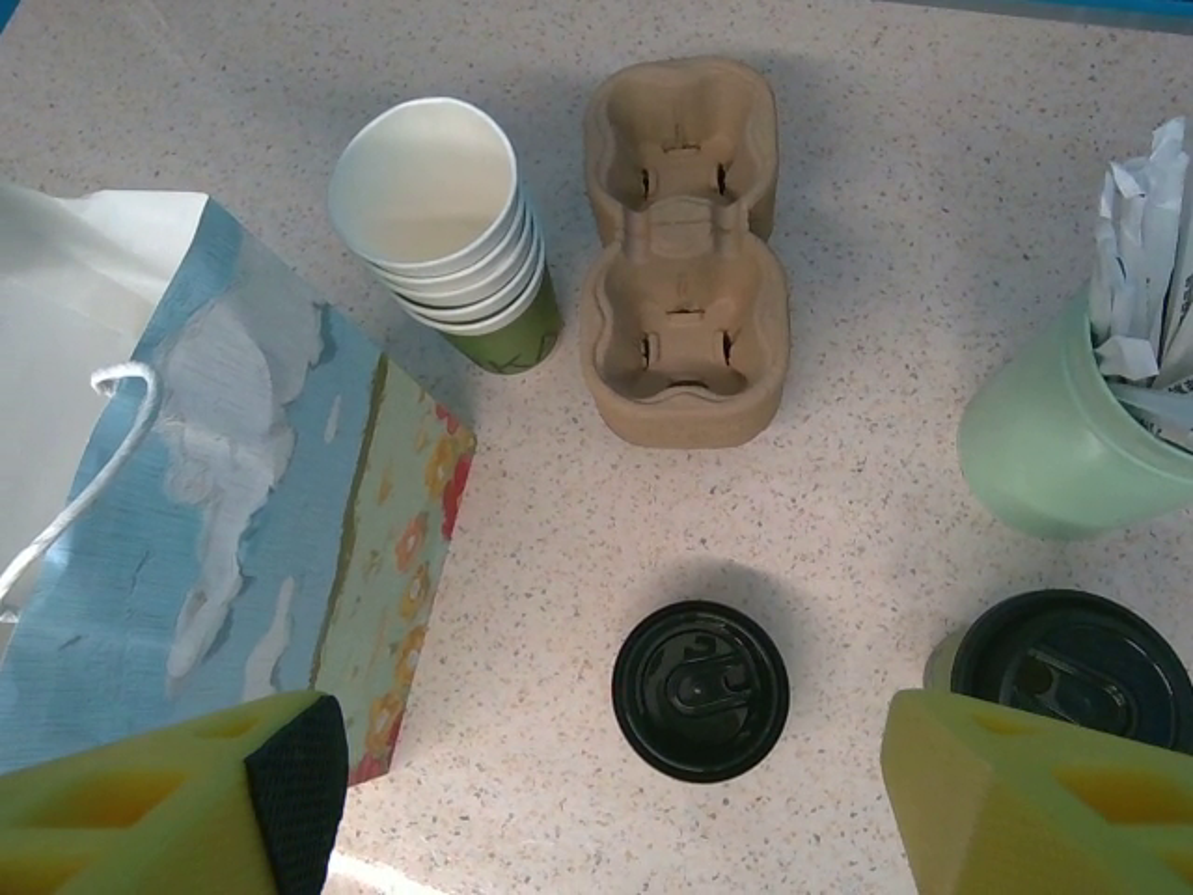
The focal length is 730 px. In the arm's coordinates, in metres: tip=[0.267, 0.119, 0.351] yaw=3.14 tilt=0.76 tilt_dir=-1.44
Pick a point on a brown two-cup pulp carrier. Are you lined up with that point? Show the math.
Brown two-cup pulp carrier: at (685, 330)
Going straight down, the gripper lands at: (685, 689)
Gap right in the picture ~ 0.009 m
Gap up in the picture ~ 0.192 m
Picture right, in the arm's axes = (cos(yaw), sin(yaw)) = (cos(3.14), sin(3.14)) = (-1.000, 0.002)
Picture up, in the arm's axes = (-sin(yaw), cos(yaw)) = (-0.002, -1.000)
Move = gap right * picture right + gap up * picture up = 0.009 * (-1.000, 0.002) + 0.192 * (-0.002, -1.000) = (-0.009, -0.192) m
Goal = tip + move = (0.267, 0.119) + (-0.009, -0.192) = (0.258, -0.073) m
Distance to move = sqrt((-0.009)**2 + (-0.192)**2) = 0.192 m
Lined up (within 0.02 m)? 0.192 >= 0.02, so no
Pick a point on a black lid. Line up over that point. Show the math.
Black lid: at (701, 694)
Going straight down, the gripper lands at: (685, 689)
Gap right in the picture ~ 0.008 m
Gap up in the picture ~ -0.003 m
Picture right, in the arm's axes = (cos(yaw), sin(yaw)) = (cos(3.14), sin(3.14)) = (-1.000, 0.002)
Picture up, in the arm's axes = (-sin(yaw), cos(yaw)) = (-0.002, -1.000)
Move = gap right * picture right + gap up * picture up = 0.008 * (-1.000, 0.002) + (-0.003) * (-0.002, -1.000) = (-0.008, 0.003) m
Goal = tip + move = (0.267, 0.119) + (-0.008, 0.003) = (0.259, 0.122) m
Distance to move = sqrt((-0.008)**2 + 0.003**2) = 0.009 m
Lined up before moving (within 0.02 m)? 0.009 < 0.02, so yes
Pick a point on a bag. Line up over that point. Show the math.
Bag: at (254, 554)
Going straight down, the gripper lands at: (685, 689)
Gap right in the picture ~ -0.145 m
Gap up in the picture ~ 0.049 m
Picture right, in the arm's axes = (cos(yaw), sin(yaw)) = (cos(3.14), sin(3.14)) = (-1.000, 0.002)
Picture up, in the arm's axes = (-sin(yaw), cos(yaw)) = (-0.002, -1.000)
Move = gap right * picture right + gap up * picture up = -0.145 * (-1.000, 0.002) + 0.049 * (-0.002, -1.000) = (0.145, -0.049) m
Goal = tip + move = (0.267, 0.119) + (0.145, -0.049) = (0.412, 0.070) m
Distance to move = sqrt(0.145**2 + (-0.049)**2) = 0.153 m
Lined up before moving (within 0.02 m)? 0.153 >= 0.02, so no
